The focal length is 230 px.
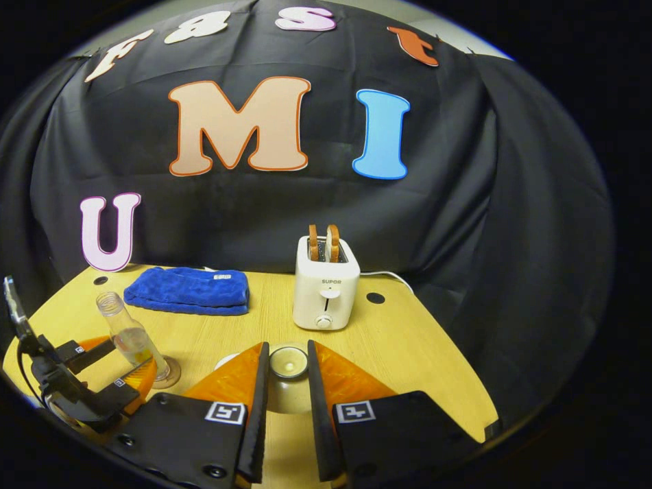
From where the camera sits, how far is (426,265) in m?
0.70

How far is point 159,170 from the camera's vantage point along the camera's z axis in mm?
482

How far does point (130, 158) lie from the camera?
433 millimetres

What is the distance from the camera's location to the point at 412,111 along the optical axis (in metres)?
0.52

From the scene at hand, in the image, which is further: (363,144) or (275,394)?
(363,144)

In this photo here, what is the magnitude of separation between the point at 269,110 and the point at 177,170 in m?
0.32

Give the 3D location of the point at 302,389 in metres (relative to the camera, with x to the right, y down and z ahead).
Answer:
(-0.010, 0.100, 0.108)

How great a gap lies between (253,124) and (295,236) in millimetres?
382

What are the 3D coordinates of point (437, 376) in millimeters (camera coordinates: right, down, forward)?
(239, 288, 324)

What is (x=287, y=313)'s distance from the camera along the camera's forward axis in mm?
498

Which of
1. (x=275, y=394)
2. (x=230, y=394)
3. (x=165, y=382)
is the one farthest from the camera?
(x=165, y=382)

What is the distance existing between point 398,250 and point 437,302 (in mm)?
315

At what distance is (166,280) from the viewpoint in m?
0.48

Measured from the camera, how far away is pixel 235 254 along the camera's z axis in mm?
645

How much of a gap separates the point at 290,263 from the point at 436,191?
20.75 inches

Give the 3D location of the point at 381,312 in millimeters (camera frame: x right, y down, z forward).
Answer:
(150, 196, 537)

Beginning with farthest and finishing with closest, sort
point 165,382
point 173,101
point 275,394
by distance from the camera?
point 173,101, point 165,382, point 275,394

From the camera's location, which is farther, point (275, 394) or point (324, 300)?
point (324, 300)

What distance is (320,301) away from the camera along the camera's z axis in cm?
41.2

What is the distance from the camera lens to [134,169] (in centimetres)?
45.5

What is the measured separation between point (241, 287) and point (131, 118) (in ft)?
2.31

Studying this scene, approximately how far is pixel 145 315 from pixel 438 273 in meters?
0.92

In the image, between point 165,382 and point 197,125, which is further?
point 197,125
